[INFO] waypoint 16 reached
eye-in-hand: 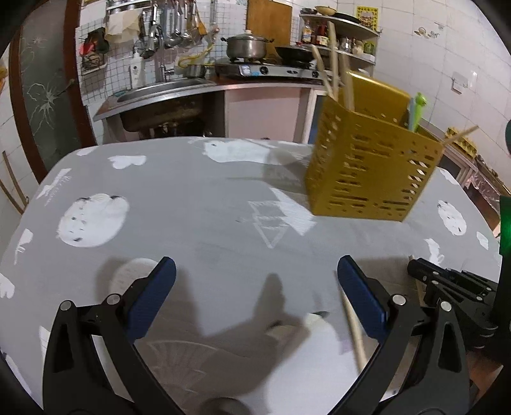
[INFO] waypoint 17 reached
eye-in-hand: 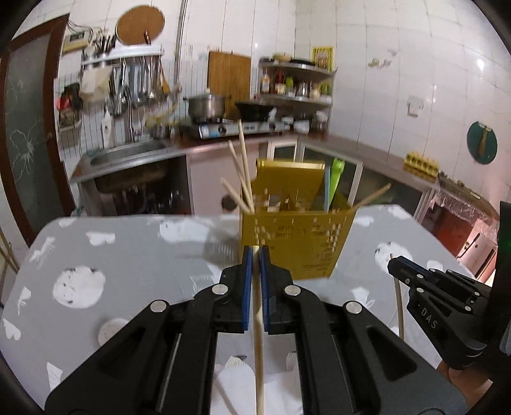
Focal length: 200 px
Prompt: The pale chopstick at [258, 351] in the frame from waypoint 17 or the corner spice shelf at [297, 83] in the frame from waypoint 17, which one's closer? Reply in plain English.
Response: the pale chopstick

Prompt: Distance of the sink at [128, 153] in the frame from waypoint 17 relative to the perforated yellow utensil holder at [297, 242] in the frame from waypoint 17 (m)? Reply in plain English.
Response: Approximately 1.007 metres.

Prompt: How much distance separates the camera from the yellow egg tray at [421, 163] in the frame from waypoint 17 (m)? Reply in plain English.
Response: Roughly 1.011 metres.

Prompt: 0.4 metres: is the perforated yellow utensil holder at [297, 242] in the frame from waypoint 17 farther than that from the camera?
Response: No

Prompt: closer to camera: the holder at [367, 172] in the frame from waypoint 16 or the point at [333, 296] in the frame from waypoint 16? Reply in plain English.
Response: The point at [333, 296] in the frame from waypoint 16 is nearer the lens.

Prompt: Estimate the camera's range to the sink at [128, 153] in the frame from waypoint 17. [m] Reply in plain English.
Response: Maybe 0.869 metres.

